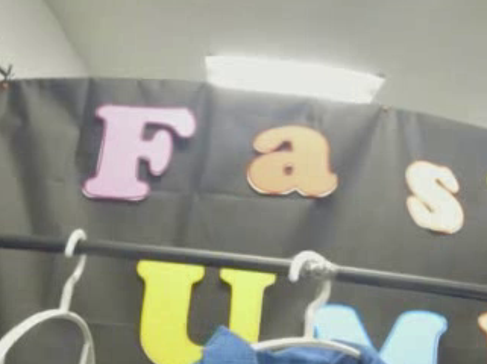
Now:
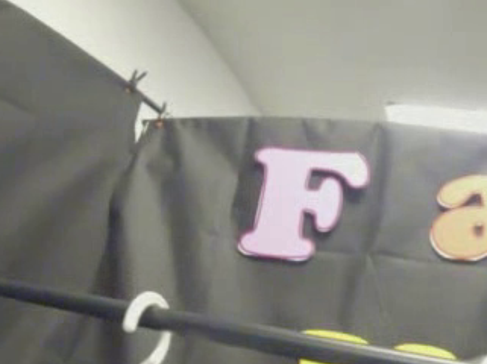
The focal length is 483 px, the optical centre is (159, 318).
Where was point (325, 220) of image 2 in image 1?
[158, 165]
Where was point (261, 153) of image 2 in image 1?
[101, 110]
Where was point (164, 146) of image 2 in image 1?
[11, 105]
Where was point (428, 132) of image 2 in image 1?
[247, 93]
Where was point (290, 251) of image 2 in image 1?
[128, 192]
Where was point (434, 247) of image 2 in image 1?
[251, 185]
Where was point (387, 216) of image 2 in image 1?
[211, 160]
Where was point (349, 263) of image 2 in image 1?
[179, 200]
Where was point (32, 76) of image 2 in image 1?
out of view
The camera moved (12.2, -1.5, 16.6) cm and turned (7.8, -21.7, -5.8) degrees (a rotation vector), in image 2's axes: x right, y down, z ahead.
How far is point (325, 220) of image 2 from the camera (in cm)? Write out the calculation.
Match in image 1: (158, 165)
Lens distortion: too large to triangulate
Depth ≈ 107.0 cm
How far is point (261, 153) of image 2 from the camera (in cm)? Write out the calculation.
Match in image 1: (101, 110)
Lens distortion: too large to triangulate
Depth ≈ 120.2 cm
